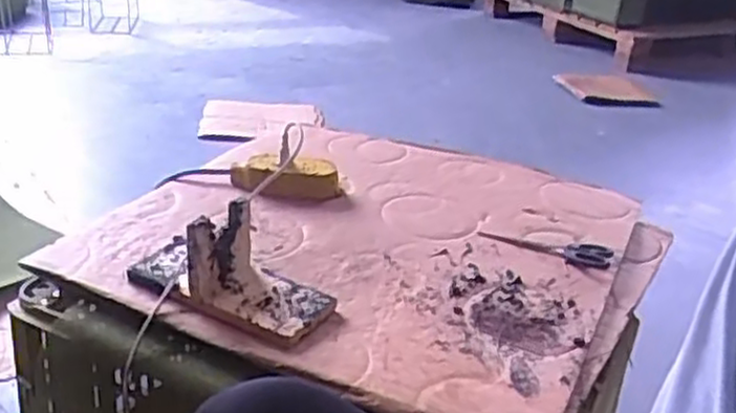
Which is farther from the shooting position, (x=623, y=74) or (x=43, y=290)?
(x=623, y=74)

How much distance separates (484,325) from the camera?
0.76 metres

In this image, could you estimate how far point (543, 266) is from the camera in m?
0.86

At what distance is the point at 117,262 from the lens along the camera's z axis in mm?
808

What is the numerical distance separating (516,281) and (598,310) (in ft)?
0.29

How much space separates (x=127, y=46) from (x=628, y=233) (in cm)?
209.9

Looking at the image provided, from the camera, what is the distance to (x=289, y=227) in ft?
2.91

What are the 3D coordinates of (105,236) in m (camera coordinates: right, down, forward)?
(-0.286, 0.033, 0.850)

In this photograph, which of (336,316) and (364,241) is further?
(364,241)

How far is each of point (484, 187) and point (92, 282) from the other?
1.708ft

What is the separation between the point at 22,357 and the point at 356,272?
1.183ft

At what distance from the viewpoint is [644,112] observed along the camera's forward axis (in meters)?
2.55

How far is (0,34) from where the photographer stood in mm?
2546

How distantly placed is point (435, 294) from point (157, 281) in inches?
10.97

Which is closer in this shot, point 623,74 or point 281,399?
point 281,399

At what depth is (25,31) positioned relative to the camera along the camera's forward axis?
262.0 centimetres

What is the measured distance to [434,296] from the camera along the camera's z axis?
79.7 centimetres

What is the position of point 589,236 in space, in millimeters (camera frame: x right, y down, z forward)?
(264, 36, 929)

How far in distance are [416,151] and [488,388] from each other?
0.52 meters

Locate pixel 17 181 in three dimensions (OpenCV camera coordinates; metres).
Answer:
(-0.758, -0.053, 1.684)

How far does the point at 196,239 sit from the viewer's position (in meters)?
0.71

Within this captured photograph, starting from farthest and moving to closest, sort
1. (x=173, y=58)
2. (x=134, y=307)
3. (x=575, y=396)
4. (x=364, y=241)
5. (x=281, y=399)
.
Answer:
(x=173, y=58) → (x=364, y=241) → (x=134, y=307) → (x=575, y=396) → (x=281, y=399)

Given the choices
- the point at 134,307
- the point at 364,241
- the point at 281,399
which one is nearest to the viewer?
the point at 281,399
